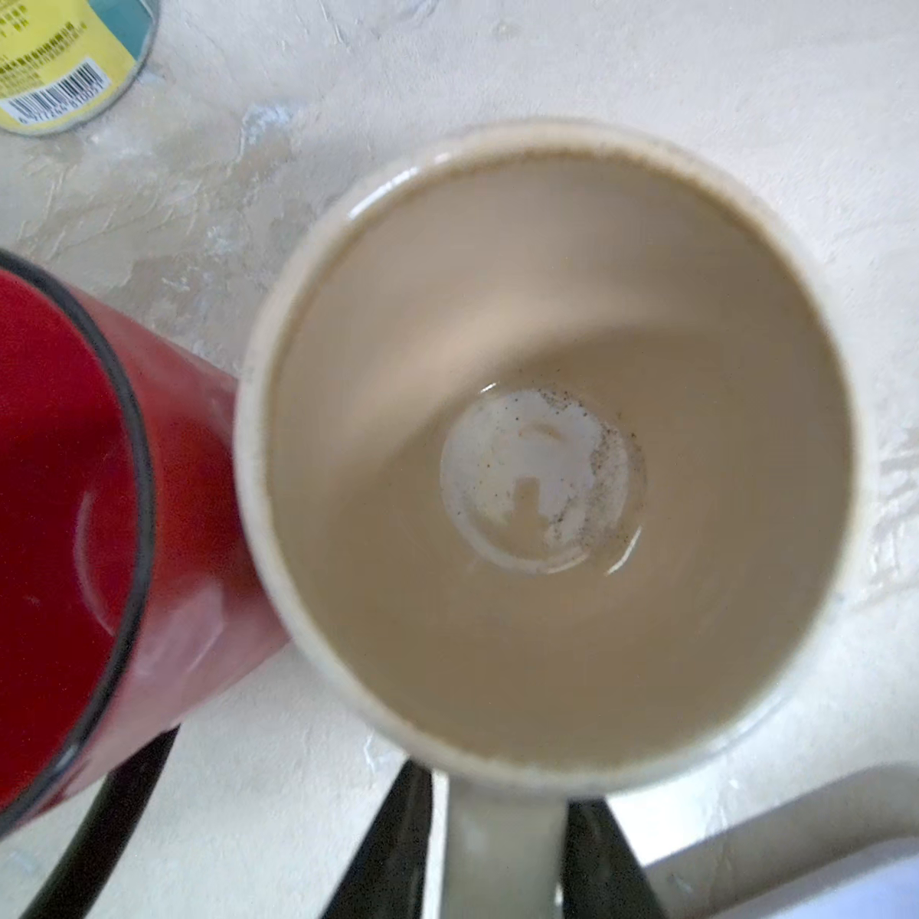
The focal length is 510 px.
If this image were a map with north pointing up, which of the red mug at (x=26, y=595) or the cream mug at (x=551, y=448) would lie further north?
the cream mug
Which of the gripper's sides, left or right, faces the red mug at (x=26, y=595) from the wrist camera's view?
left
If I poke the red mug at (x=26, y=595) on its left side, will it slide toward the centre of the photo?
yes
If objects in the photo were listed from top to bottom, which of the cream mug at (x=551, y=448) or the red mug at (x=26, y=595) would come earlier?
the cream mug
